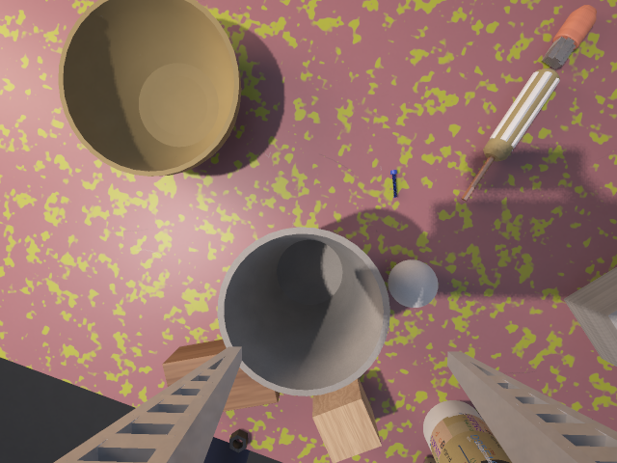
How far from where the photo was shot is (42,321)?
241 millimetres

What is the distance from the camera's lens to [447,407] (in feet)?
0.74

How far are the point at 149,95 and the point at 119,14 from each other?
4.8 centimetres

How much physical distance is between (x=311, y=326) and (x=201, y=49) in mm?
201

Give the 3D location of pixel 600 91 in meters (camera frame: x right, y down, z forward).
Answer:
(0.206, -0.099, 0.212)

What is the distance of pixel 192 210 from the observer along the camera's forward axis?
9.04 inches

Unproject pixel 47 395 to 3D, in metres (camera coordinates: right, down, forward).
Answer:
(-1.013, 0.638, 1.168)

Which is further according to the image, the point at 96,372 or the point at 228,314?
the point at 96,372

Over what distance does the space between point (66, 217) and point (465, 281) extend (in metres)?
0.31

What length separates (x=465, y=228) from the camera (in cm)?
22.3

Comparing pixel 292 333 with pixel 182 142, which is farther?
pixel 182 142

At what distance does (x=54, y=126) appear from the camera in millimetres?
229

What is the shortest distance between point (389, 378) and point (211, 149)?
21.1 cm

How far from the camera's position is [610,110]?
21.3 centimetres

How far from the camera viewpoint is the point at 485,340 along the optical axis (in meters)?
0.23

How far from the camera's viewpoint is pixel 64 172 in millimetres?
231

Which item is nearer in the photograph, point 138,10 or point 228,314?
point 228,314

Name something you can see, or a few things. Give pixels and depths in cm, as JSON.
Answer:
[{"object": "bolt", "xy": [393, 175], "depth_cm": 21.8}, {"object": "block", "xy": [345, 422], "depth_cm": 20.1}, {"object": "ball", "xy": [413, 284], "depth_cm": 19.5}, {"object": "cup", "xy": [304, 311], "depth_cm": 21.7}, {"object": "screwdriver", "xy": [517, 121], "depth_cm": 19.9}, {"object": "bowl", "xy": [149, 84], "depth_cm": 21.9}]
